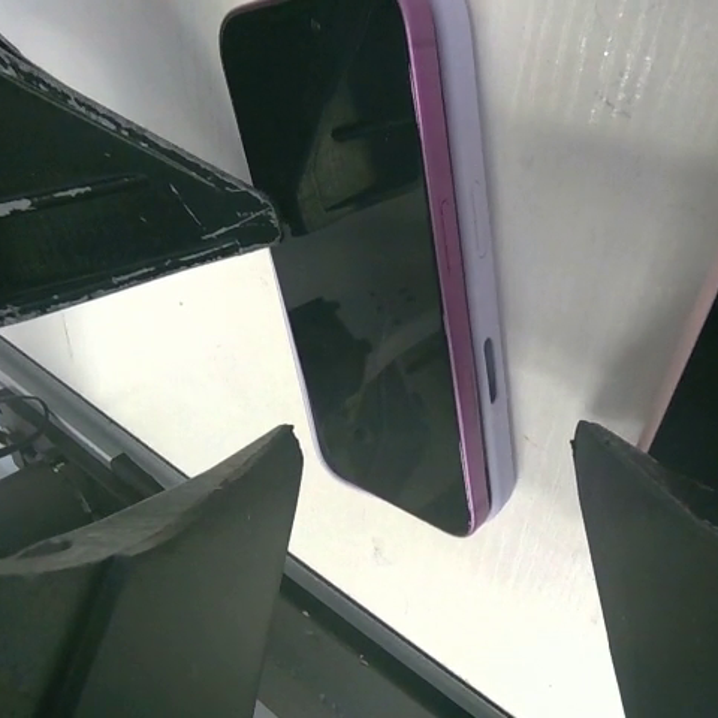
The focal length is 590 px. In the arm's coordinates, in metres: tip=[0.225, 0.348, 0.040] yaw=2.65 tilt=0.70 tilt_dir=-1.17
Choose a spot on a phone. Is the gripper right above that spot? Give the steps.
Phone: pixel (349, 97)
Spot straight below the gripper: (464, 413)
Offset right in the image ≈ -0.032 m
Offset up in the image ≈ 0.078 m
Image right, in the arm's axes = (cos(yaw), sin(yaw)) = (cos(2.65), sin(2.65)) = (-0.882, 0.472)
Image up, in the arm's axes = (-sin(yaw), cos(yaw)) = (-0.472, -0.882)
Move = offset right × image right + offset up × image up = -0.032 × (-0.882, 0.472) + 0.078 × (-0.472, -0.882) = (-0.009, -0.084) m
New position = tip + move = (0.225, 0.348) + (-0.009, -0.084) = (0.216, 0.264) m
Length of the move = √((-0.009)² + (-0.084)²) = 0.084 m
Lined up (within 0.02 m)? 0.084 ≥ 0.02, so no
